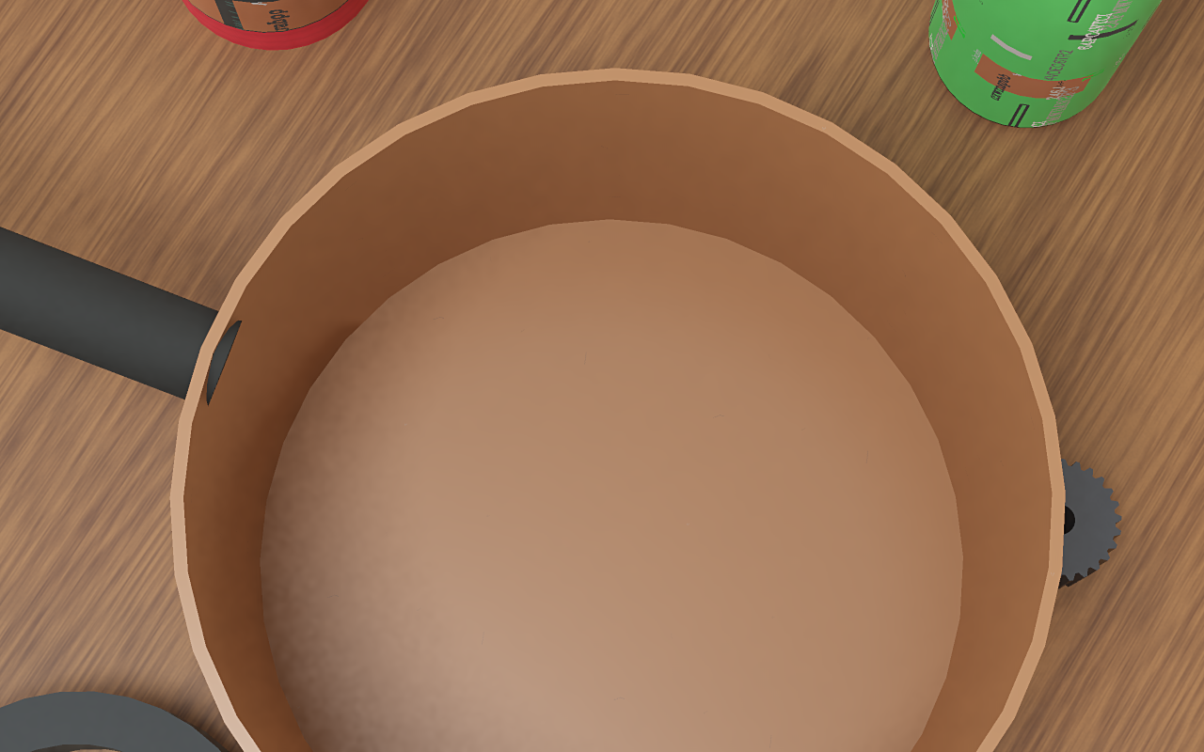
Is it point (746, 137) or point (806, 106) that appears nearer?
point (746, 137)

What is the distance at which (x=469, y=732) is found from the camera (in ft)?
2.135

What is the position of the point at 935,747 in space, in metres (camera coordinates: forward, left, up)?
(0.609, -0.082, -0.092)

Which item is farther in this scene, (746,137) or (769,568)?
(769,568)

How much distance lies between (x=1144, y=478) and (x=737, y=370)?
0.374 ft

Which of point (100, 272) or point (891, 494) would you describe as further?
point (891, 494)

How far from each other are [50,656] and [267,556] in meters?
0.064

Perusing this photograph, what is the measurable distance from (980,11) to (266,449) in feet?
0.709

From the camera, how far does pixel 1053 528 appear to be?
55.1cm

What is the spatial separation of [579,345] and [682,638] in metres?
0.084

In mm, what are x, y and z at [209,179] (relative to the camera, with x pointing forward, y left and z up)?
(685, 109, 55)

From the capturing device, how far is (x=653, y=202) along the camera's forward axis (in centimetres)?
66.1

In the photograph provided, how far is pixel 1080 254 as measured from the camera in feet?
2.239

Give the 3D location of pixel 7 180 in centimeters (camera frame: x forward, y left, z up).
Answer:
(68.4, 16.5, 5.4)

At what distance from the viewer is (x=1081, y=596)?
0.663m

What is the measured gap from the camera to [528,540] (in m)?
0.661

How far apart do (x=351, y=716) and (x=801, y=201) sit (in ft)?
0.590

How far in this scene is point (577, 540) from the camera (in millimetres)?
661

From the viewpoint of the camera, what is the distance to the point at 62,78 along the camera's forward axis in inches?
27.17

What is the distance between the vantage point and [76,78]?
0.690 metres

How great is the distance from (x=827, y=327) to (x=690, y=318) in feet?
0.122
